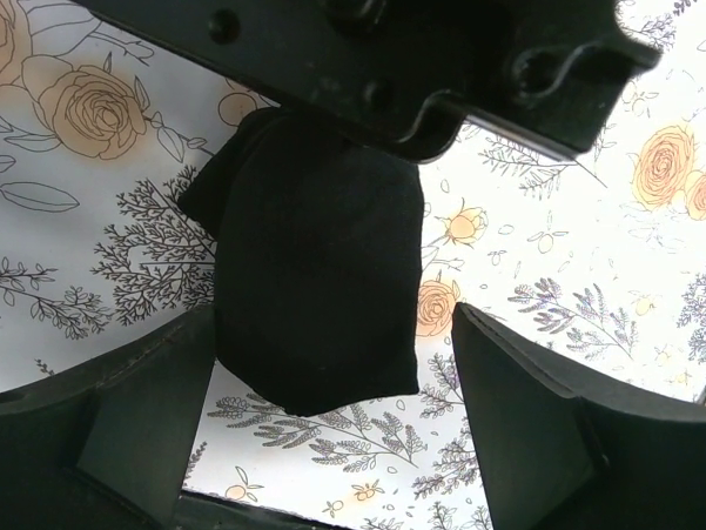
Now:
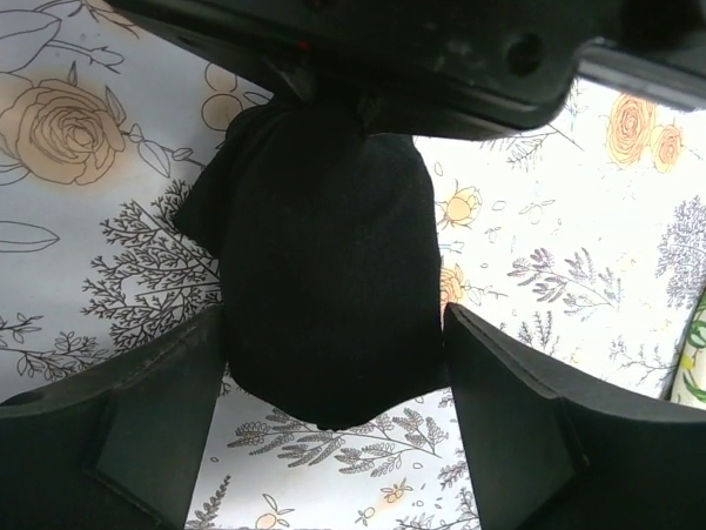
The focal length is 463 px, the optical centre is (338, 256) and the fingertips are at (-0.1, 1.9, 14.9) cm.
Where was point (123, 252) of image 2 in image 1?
[134, 223]
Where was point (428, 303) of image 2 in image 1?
[400, 309]
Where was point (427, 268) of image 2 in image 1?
[402, 277]
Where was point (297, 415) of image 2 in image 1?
[272, 401]
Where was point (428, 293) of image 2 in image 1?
[403, 301]
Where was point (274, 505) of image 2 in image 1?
[245, 479]
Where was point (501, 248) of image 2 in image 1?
[503, 272]
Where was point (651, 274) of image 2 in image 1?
[672, 322]
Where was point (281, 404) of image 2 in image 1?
[259, 390]
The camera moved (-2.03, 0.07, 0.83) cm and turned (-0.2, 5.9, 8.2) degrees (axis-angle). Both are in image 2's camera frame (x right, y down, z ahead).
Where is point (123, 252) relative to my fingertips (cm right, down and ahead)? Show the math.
Same point in image 1: (134, 223)
Lens distortion: small
Without the rotation = (134, 223) rotated by (0.2, -5.9, -8.2) degrees = (71, 254)
Parallax in x = 71 − 123 = -52 px
Pixels from centre = 71 − 338 = -267 px
Depth = (focal length × move right − pixels from centre × move ahead) ÷ parallax = (463 × (-2.03) − (-267) × 0.83) ÷ (-52) = (-939.89 − (-221.61)) ÷ (-52) = -718.28 ÷ (-52) = 13.8 cm
Right of the camera = (x − centre x) × depth ÷ focal length = (123 − 338) × 13.8 ÷ 463 = -6.4 cm
Down from the camera = (y − centre y) × depth ÷ focal length = (252 − 256) × 13.8 ÷ 463 = -0.1 cm
From the fingertips = (right, down, depth) − fingertips = (-6.4, -0.1, 13.8) − (-0.1, 1.9, 14.9) = (-6.3, -2.0, -1.1) cm
Would the fingertips close on that exact spot? no
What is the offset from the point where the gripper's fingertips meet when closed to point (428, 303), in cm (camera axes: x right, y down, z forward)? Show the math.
Same point in image 1: (400, 309)
Lens distortion: small
Without the rotation = (400, 309) rotated by (0.2, -5.9, -8.2) degrees = (359, 301)
Parallax in x = 359 − 428 = -69 px
Pixels from centre = 359 − 338 = 21 px
Depth = (focal length × move right − pixels from centre × move ahead) ÷ parallax = (463 × (-2.03) − 21 × 0.83) ÷ (-69) = (-939.89 − 17.43) ÷ (-69) = -957.32 ÷ (-69) = 13.9 cm
Right of the camera = (x − centre x) × depth ÷ focal length = (428 − 338) × 13.9 ÷ 463 = 2.7 cm
Down from the camera = (y − centre y) × depth ÷ focal length = (303 − 256) × 13.9 ÷ 463 = 1.4 cm
From the fingertips = (right, down, depth) − fingertips = (2.7, 1.4, 13.9) − (-0.1, 1.9, 14.9) = (2.8, -0.5, -1.0) cm
Would the fingertips close on that exact spot? maybe
